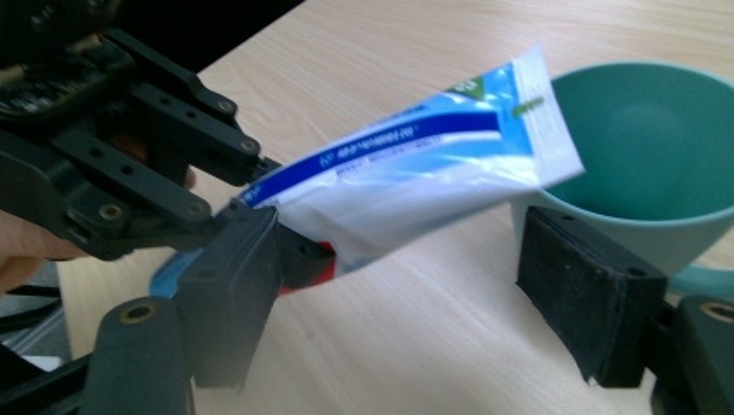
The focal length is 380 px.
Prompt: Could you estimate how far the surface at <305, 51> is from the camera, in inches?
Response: Roughly 18.1 inches.

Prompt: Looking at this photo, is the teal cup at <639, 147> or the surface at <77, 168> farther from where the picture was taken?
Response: The farther one is the teal cup at <639, 147>.

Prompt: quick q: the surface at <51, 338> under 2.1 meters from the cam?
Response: Yes

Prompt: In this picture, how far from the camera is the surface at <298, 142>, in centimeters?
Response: Estimated at 35.9 centimeters.

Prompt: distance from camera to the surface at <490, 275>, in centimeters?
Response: It's roughly 22.9 centimeters from the lens.

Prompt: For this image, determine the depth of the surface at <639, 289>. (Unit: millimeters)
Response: Looks like 66 millimeters.

